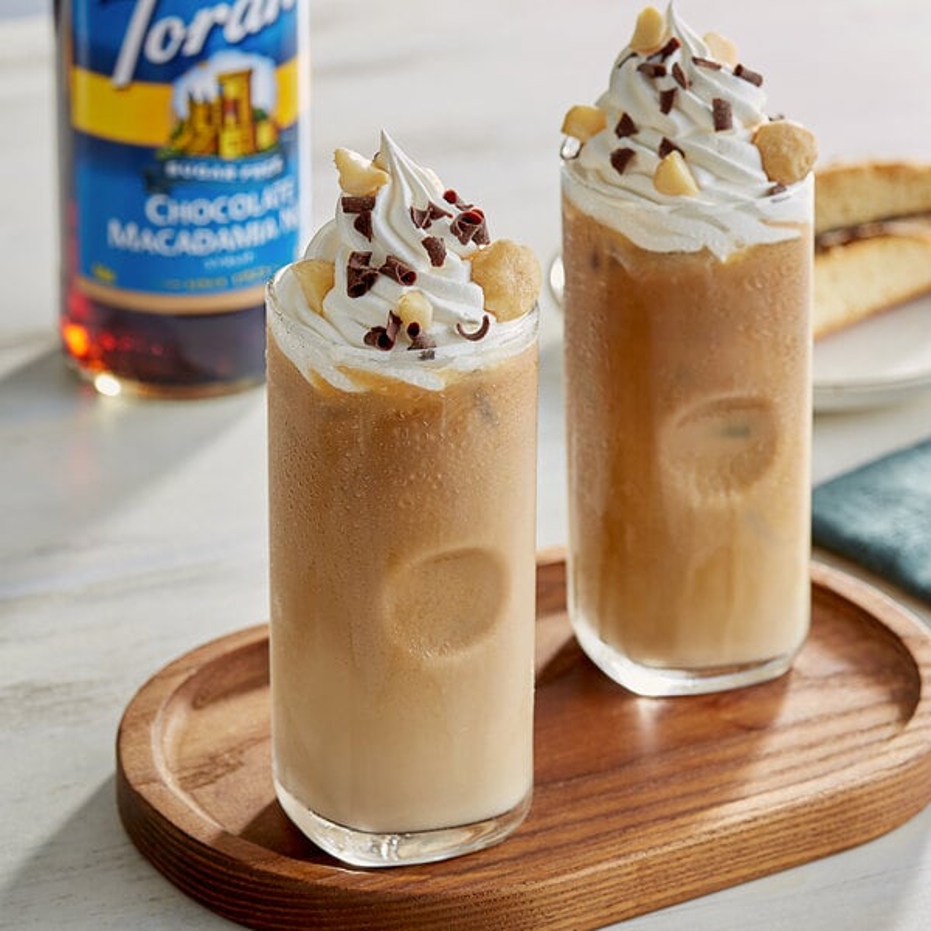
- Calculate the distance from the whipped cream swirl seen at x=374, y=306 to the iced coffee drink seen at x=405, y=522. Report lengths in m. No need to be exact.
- Best guess: 0.05 meters.
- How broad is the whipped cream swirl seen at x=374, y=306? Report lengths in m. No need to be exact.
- Best guess: 0.05 meters.
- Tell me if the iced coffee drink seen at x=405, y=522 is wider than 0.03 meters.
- yes
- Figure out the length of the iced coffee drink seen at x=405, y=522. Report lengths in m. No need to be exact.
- I'd say 0.18 meters.
